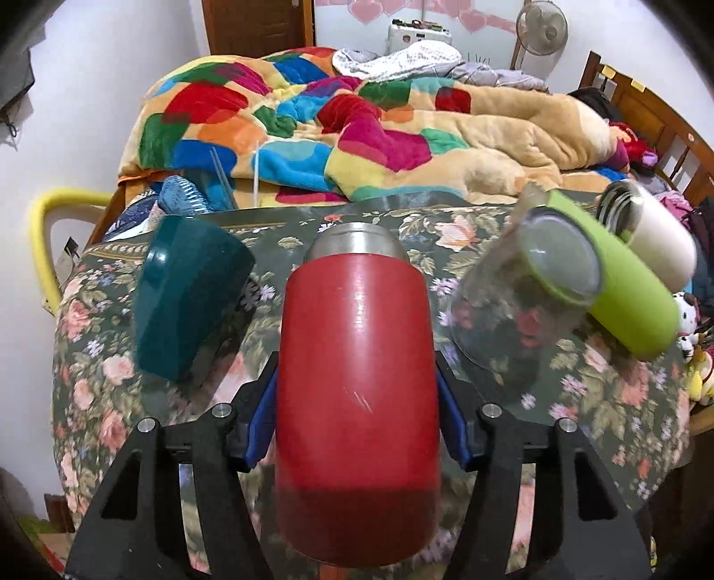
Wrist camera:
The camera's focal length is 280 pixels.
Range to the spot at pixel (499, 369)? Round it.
0.15 m
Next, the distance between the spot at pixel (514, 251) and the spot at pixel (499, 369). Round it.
0.09 m
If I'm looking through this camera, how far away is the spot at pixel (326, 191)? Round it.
0.38 m
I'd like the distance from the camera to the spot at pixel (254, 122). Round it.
0.42 m
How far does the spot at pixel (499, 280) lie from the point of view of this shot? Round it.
0.12 m
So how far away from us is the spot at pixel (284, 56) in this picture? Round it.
0.60 m
